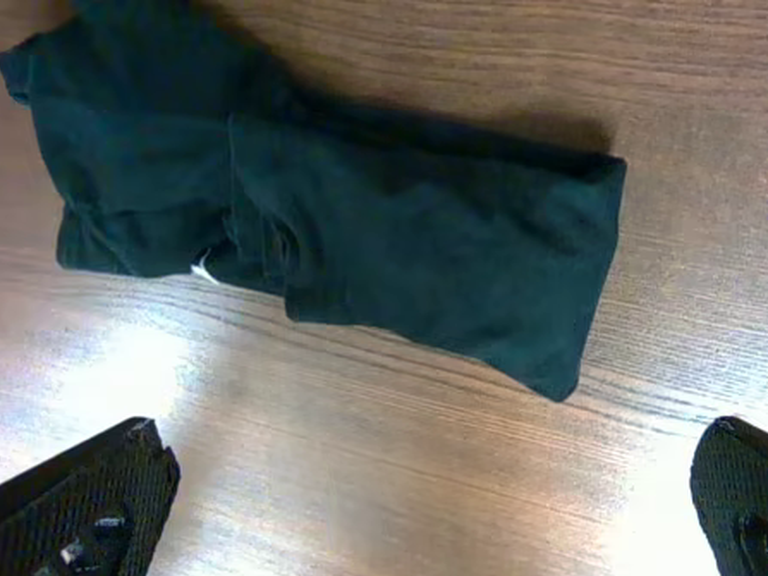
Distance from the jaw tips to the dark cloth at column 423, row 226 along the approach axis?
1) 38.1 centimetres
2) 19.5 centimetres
2) 19.5 centimetres
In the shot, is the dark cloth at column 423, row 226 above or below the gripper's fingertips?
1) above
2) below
1) above
